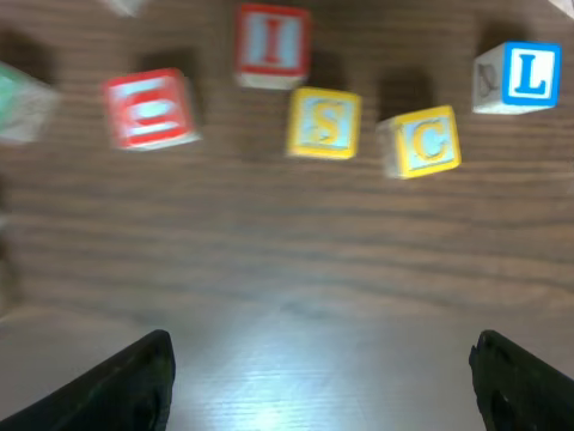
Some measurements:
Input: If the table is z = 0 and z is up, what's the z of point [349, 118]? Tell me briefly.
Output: It's 30 millimeters up.
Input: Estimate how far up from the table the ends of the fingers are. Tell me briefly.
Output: The tips are 123 millimeters up.
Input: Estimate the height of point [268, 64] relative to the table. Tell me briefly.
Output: It's 30 millimeters up.
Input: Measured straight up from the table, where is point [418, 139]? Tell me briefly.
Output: It's 30 millimeters up.
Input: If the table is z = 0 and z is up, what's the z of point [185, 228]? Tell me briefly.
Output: Its height is 0 millimeters.
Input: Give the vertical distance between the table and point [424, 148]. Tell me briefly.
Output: It's 30 millimeters up.
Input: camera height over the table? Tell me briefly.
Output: It's 213 millimeters up.
